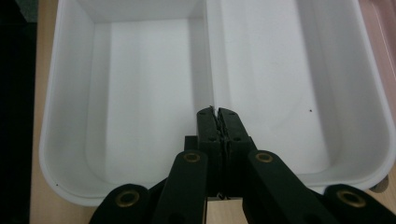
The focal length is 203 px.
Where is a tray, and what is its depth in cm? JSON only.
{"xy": [145, 93], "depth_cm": 22.2}
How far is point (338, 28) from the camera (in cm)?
20.0
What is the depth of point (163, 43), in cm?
23.6
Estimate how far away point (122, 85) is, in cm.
22.4
